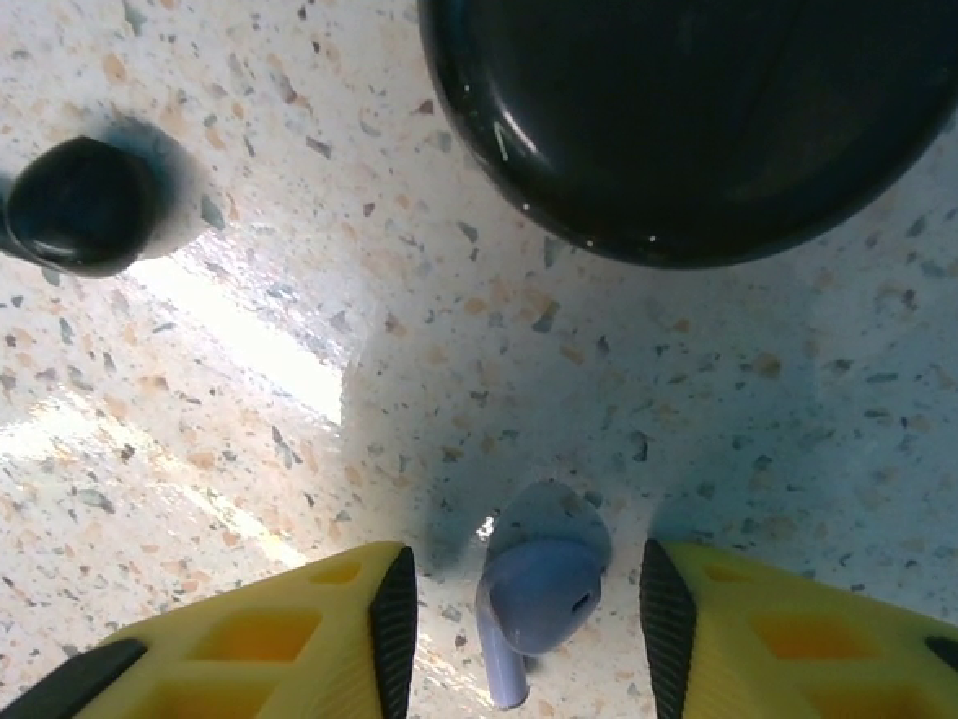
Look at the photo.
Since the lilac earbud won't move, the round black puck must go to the left in the image to meet it.
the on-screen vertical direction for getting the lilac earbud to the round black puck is up
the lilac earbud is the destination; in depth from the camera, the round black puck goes farther
